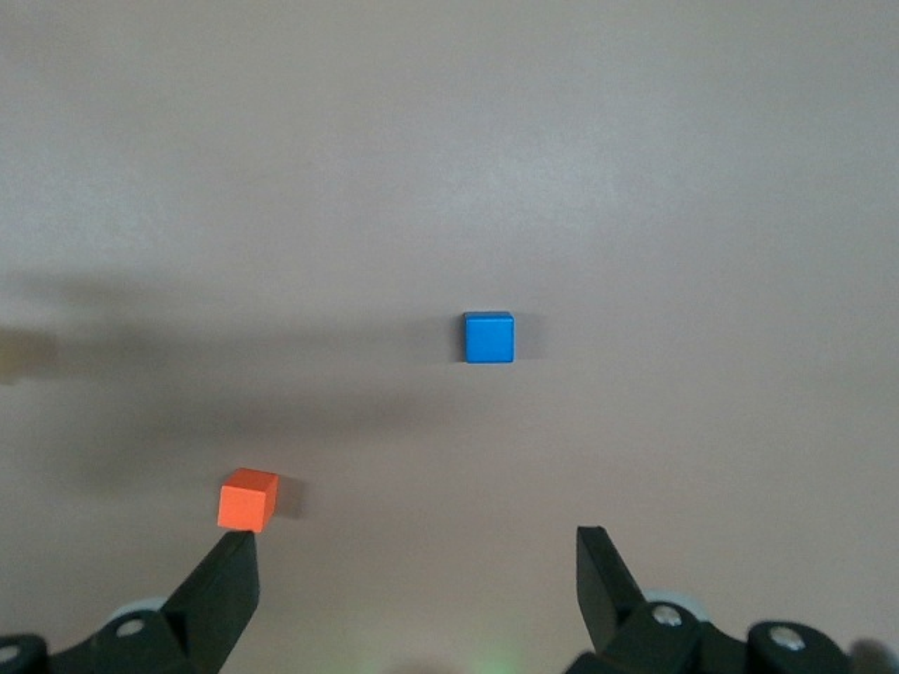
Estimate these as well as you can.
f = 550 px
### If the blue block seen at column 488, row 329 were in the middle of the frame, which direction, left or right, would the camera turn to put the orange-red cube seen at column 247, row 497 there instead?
Left.

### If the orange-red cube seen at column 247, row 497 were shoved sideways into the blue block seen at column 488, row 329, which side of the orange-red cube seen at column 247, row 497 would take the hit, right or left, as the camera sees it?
Right.

